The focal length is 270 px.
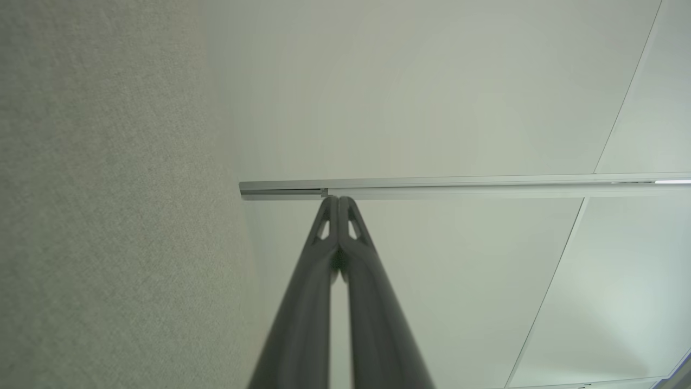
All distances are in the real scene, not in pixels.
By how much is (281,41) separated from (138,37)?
0.443 m

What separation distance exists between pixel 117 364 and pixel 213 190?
19.7 centimetres

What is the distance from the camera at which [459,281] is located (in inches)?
34.64

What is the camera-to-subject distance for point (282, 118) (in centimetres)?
67.1

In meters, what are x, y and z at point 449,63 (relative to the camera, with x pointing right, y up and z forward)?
(0.249, 0.314, 0.613)

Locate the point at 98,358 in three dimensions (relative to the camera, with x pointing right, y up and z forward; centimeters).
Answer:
(-16.1, -10.7, 16.7)

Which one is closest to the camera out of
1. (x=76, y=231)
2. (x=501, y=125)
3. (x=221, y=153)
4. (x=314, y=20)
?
(x=76, y=231)

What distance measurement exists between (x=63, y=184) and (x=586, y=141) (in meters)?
1.004

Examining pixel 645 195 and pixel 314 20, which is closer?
pixel 314 20

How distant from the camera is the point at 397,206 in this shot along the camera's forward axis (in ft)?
2.632

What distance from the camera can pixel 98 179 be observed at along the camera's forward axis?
17.0 cm

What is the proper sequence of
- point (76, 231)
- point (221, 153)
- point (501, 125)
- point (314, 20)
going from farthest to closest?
point (501, 125) → point (314, 20) → point (221, 153) → point (76, 231)

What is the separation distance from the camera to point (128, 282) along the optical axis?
0.192 m

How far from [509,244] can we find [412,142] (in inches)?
18.02

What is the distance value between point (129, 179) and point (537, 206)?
0.960m

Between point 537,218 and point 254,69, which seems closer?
point 254,69

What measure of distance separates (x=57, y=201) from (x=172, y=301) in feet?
0.439

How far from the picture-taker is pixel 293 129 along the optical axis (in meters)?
0.686

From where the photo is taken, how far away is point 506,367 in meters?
1.057

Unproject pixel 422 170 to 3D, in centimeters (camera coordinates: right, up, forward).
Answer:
(21.8, 7.0, 74.8)

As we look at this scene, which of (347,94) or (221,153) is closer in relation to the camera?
(221,153)

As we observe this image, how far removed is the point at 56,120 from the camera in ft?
0.467

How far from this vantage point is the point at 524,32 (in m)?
0.579
